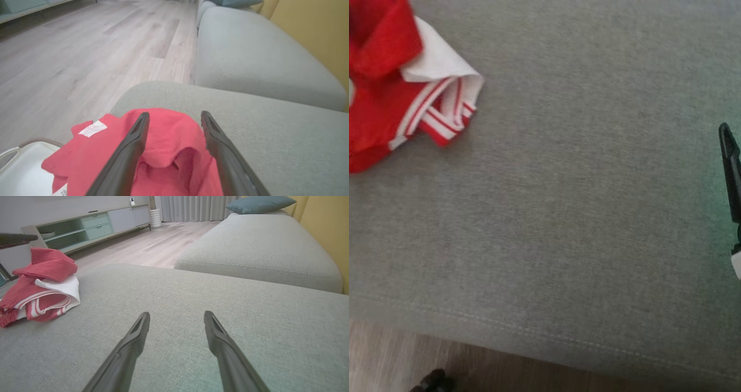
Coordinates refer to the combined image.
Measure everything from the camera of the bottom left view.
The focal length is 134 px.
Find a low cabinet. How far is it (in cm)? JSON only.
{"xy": [90, 226], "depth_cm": 183.6}
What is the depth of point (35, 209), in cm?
148.3
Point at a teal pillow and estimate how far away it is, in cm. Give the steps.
Location: (260, 204)
Opposite edges: (226, 205), (292, 204)
Apparent size = √((292 − 226)² + (205 − 204)²) = 66 px
True size ≈ 61.2 cm
Distance = focal length × true size / apparent size = 134 × 61.2 / 66 = 124.3 cm
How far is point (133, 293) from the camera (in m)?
0.284
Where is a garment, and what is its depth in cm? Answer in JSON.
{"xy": [46, 266], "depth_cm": 26.2}
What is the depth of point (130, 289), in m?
0.301
